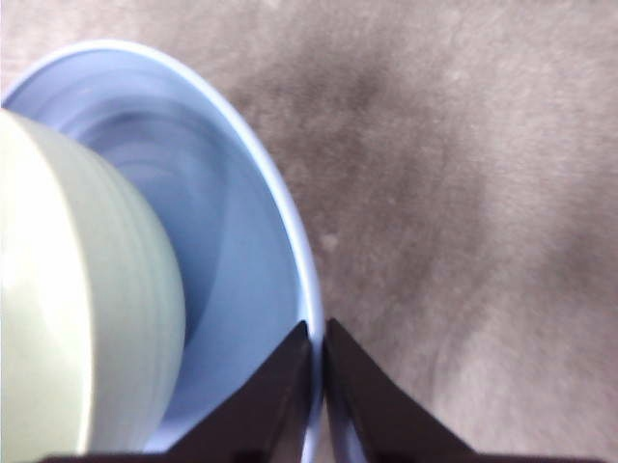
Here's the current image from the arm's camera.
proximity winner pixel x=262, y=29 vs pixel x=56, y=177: pixel x=56, y=177
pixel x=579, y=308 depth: 147 millimeters
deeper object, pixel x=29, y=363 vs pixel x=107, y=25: pixel x=107, y=25
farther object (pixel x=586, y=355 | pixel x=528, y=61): pixel x=528, y=61
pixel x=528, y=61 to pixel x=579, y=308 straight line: 95 millimeters
